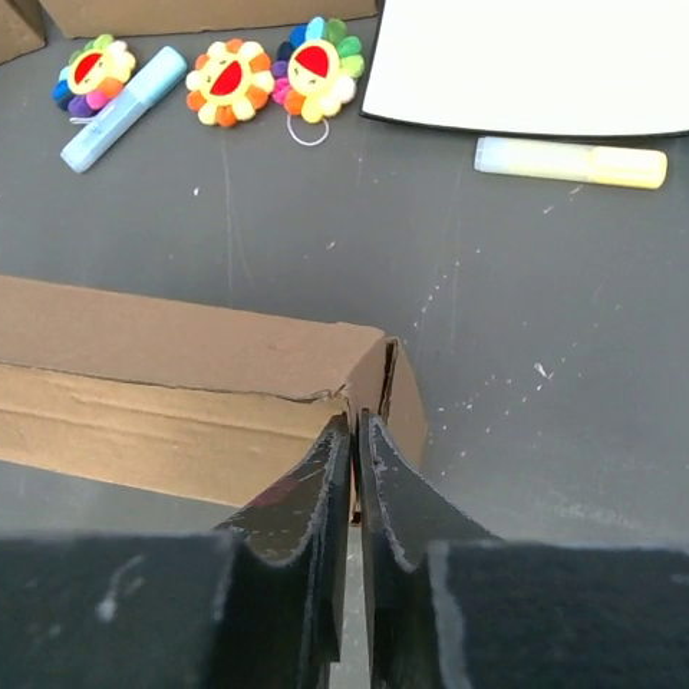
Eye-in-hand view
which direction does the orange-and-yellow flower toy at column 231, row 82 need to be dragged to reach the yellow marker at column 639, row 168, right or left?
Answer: Right.
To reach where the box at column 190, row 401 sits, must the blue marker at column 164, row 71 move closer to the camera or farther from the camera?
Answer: Closer.
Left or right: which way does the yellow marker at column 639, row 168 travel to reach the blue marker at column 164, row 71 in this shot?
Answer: Left.
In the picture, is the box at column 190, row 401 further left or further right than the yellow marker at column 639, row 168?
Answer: Left.
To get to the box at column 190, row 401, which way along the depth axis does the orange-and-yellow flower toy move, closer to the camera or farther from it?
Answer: Closer.
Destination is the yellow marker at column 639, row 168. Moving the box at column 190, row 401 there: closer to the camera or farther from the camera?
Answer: Farther.
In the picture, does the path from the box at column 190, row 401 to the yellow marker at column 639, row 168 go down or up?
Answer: Up.
